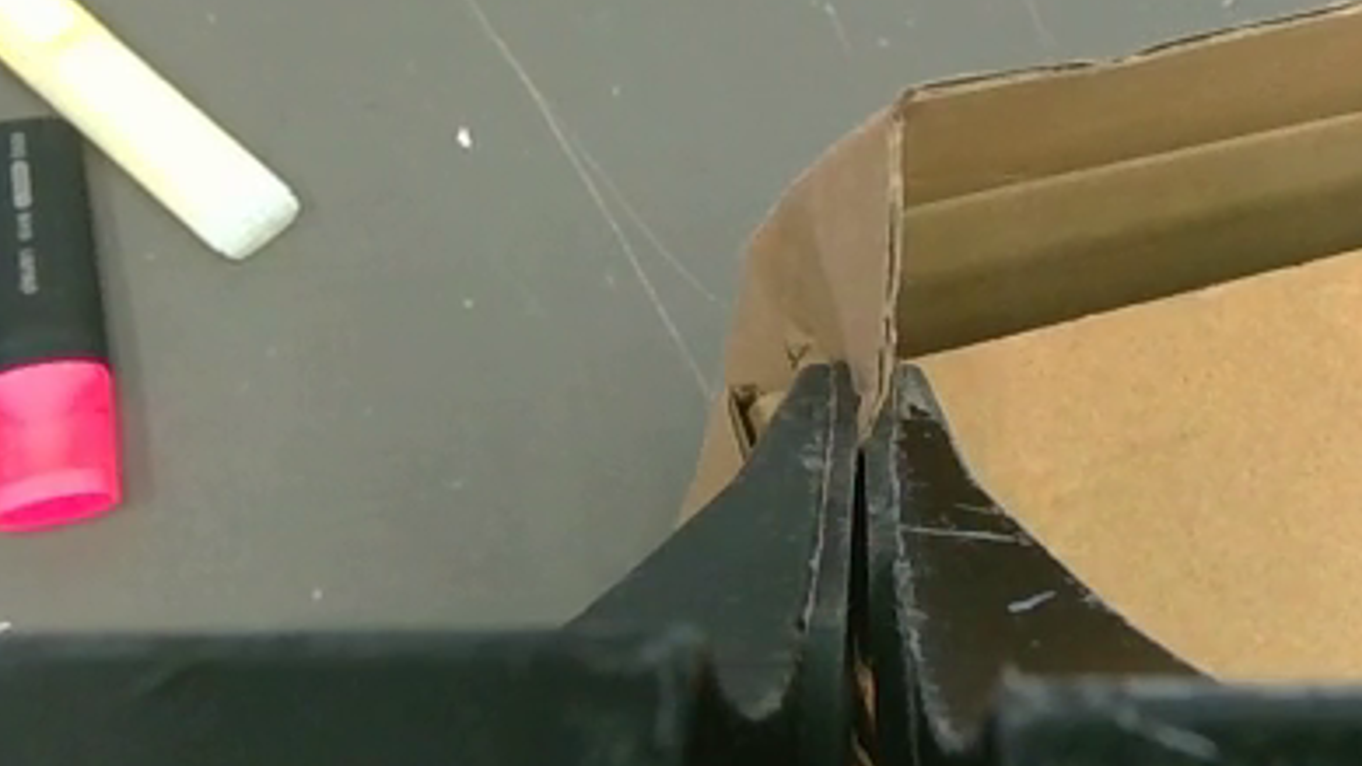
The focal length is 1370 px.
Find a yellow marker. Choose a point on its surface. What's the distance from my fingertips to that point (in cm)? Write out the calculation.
Where the fingertips would meet: pixel (863, 403), depth ≈ 14.9 cm
Yellow marker: pixel (103, 92), depth ≈ 34.4 cm
Forward = object depth − fingertip depth = 34.4 − 14.9 = 19.5 cm
Right of the fingertips ≈ -19.1 cm
Down from the fingertips ≈ -5.3 cm
Total distance = √(forward² + right² + down²) = √(19.5² + (-19.1)² + (-5.3)²) = 27.8 cm
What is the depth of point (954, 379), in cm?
16.9
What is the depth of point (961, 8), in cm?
44.7
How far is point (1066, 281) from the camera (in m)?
0.192
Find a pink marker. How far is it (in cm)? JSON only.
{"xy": [40, 330], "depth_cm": 30.6}
